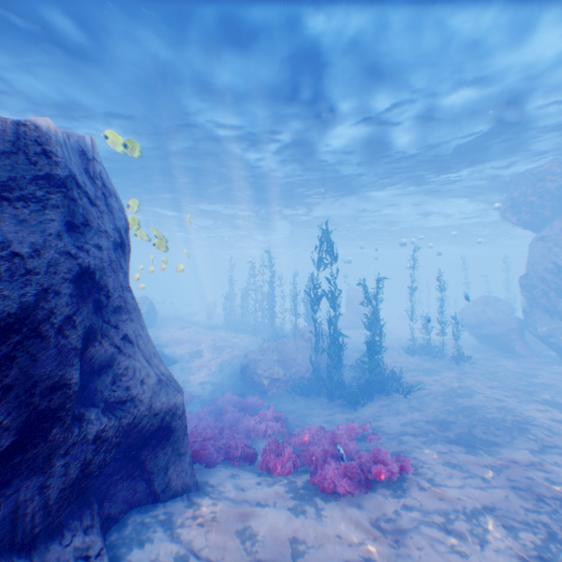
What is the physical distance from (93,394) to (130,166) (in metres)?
19.6

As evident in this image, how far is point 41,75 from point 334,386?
718 inches

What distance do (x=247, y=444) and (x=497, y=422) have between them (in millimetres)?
8094

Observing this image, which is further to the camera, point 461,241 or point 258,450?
point 461,241

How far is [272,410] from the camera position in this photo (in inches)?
472

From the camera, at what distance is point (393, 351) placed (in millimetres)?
19516

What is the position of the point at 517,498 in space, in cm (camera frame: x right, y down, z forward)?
(475, 437, 564)

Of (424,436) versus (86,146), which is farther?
(424,436)

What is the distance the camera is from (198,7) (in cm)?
855

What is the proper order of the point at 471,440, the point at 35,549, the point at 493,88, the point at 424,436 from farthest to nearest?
the point at 493,88, the point at 424,436, the point at 471,440, the point at 35,549

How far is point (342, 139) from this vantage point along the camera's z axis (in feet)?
52.2

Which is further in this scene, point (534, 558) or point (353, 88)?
point (353, 88)

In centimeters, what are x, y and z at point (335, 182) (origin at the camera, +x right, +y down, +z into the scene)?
(426, -779, 2216)

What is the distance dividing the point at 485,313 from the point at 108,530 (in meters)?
25.1

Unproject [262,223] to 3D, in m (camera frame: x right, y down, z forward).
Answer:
(-2.29, -7.32, 35.78)

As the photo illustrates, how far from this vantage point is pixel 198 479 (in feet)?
19.1

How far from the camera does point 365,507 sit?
5383 millimetres

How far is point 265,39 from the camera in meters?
9.65

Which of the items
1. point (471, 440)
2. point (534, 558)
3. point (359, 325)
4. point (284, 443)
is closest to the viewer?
point (534, 558)

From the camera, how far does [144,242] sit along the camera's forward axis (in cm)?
5075

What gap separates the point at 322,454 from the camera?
753 centimetres

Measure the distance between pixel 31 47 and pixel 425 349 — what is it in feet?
78.4

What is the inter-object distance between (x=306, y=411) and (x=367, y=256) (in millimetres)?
60936
